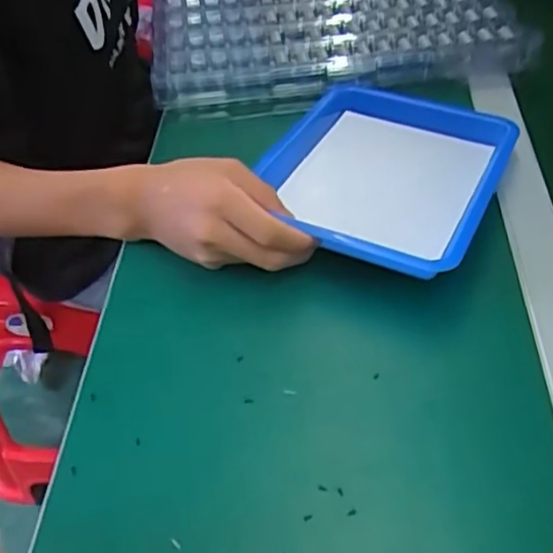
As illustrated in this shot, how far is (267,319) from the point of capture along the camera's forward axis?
45.2 centimetres

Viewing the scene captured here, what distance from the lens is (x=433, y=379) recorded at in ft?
1.36

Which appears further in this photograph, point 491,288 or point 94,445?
point 491,288

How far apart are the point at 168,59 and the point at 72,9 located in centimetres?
11.3

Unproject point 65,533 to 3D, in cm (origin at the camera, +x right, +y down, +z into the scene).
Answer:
(-11.5, 14.0, 36.3)

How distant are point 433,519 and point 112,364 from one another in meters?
0.22

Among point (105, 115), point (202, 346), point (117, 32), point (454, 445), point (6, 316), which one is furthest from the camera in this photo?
point (6, 316)

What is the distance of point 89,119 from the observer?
673 millimetres

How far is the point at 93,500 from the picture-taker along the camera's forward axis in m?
0.38

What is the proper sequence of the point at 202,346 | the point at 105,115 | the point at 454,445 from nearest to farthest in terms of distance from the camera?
1. the point at 454,445
2. the point at 202,346
3. the point at 105,115

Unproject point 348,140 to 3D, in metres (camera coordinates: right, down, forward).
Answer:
(0.063, -0.120, 0.575)

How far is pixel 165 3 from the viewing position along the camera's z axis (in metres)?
0.71

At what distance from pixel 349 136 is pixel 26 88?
0.30 m

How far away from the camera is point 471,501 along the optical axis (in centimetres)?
36.2

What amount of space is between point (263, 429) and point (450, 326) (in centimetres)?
13.9

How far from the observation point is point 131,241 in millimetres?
506

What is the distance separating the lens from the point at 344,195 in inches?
21.87

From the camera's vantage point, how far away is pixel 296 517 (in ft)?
1.20

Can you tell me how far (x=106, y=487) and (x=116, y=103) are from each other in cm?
42.2

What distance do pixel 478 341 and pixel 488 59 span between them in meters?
0.33

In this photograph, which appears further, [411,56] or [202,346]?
[411,56]

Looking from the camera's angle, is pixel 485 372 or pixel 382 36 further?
pixel 382 36

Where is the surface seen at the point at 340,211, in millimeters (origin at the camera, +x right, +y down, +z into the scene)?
(54, -55, 553)
